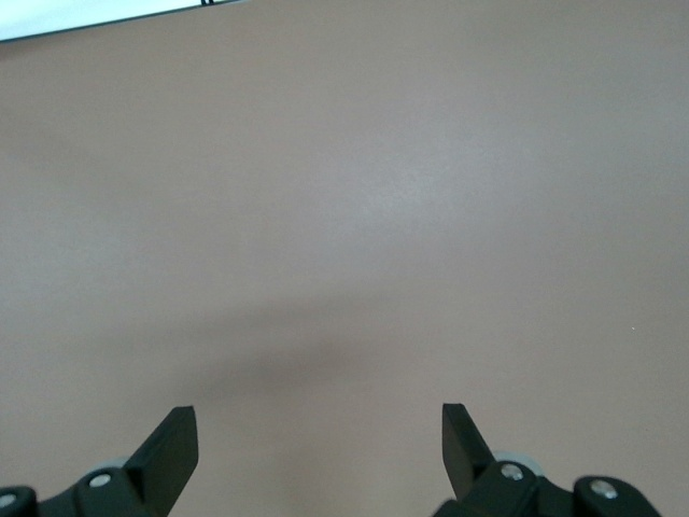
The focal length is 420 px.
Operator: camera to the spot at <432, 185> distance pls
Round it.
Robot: 63 cm.
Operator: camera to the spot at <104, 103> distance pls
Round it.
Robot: 64 cm.
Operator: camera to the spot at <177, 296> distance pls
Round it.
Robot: 65 cm.
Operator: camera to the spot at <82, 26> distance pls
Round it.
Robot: 63 cm.
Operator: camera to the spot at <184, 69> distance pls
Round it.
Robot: 63 cm.
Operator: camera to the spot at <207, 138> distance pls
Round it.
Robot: 64 cm.
